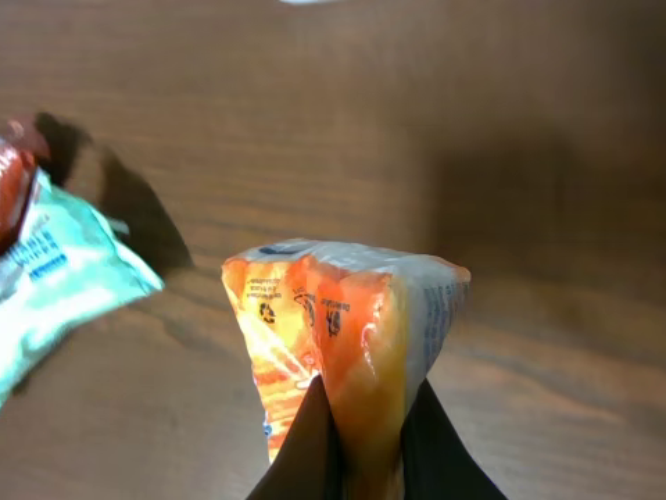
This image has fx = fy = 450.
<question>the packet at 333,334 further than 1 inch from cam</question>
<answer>yep</answer>
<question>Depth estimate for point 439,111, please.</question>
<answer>The camera is separated from point 439,111 by 20.4 centimeters.</answer>
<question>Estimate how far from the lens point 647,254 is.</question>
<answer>In camera coordinates, point 647,254 has a depth of 17.0 centimeters.</answer>
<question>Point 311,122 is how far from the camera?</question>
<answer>From where the picture was taken, point 311,122 is about 22.3 centimeters away.</answer>
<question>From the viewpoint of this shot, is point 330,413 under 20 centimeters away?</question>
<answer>yep</answer>
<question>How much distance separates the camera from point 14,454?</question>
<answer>The range from the camera to point 14,454 is 25.0 centimeters.</answer>
